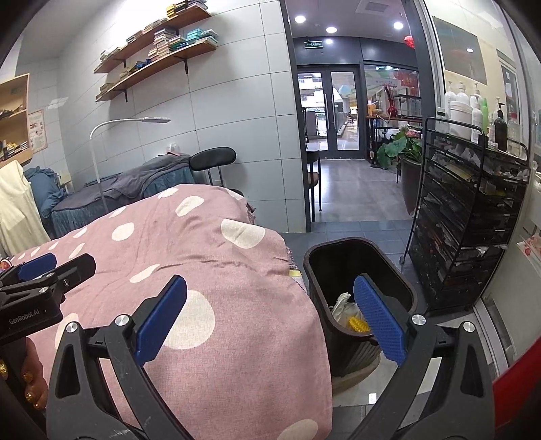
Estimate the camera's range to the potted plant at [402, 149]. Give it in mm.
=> 1597mm
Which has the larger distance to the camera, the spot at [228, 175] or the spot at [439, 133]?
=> The spot at [228, 175]
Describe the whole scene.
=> A long table covered with a pink cloth with pale spots stands in a room with light panelled walls. Beside it are an open dark bin and a black wire rack with bottles on top. Shelves of folded items hang on the wall, and a doorway at the back leads to glass doors.
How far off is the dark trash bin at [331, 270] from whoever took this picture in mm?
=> 600mm
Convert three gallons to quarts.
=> Three gallons is 12 quarts.
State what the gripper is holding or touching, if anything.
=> The gripper's blue-tipped fingers are open and don't appear to be holding anything.
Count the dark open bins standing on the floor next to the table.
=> One
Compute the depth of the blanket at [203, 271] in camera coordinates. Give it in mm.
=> 237mm
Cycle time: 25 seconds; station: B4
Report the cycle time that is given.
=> The cycle time is 25 seconds.
